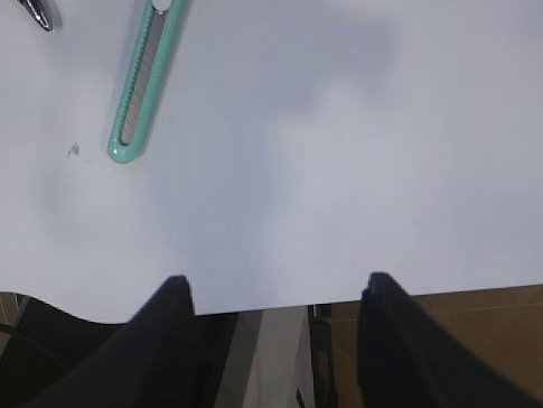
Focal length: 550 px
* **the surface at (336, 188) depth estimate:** 281 mm
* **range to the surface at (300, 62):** 266 mm
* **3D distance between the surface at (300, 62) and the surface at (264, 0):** 34 mm
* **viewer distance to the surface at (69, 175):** 291 mm
